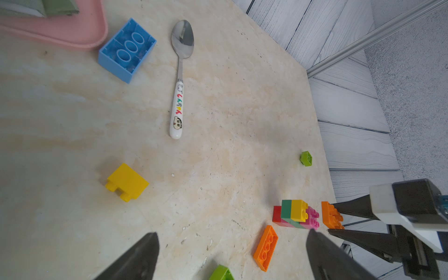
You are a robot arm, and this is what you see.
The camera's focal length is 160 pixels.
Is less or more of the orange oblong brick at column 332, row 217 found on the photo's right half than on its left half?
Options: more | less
more

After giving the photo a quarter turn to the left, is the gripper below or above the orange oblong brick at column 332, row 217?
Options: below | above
below

